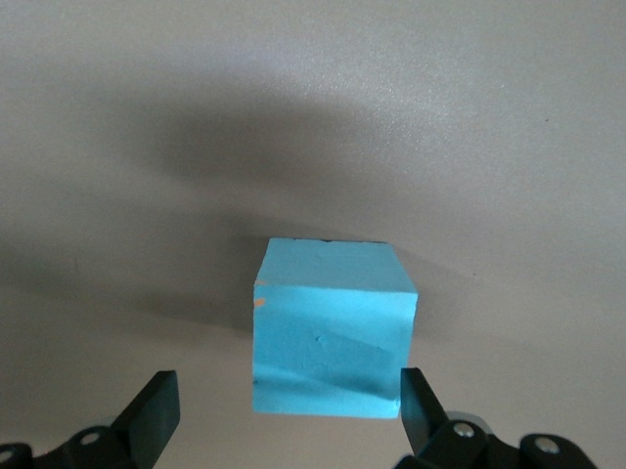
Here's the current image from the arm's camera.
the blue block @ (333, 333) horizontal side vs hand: Right
